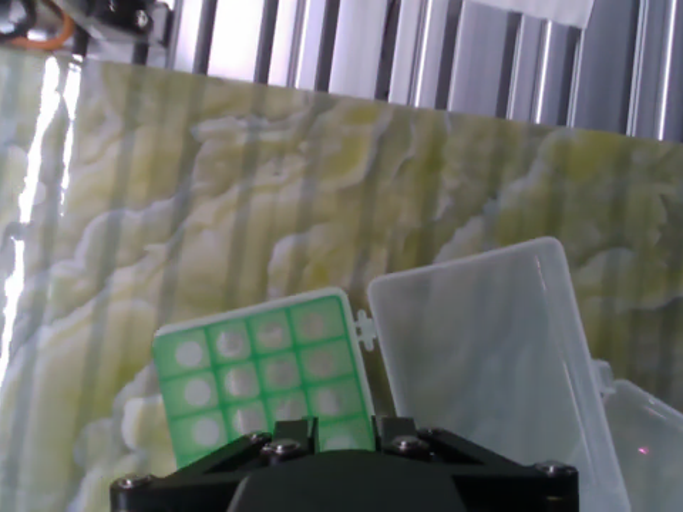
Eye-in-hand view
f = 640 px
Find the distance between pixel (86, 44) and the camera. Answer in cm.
42.3
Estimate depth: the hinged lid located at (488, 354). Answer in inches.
16.0
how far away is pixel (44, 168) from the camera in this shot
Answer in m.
0.417
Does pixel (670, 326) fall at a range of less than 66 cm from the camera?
yep
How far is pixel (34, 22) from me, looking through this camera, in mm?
418
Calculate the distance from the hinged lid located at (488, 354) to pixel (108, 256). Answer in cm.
24.9
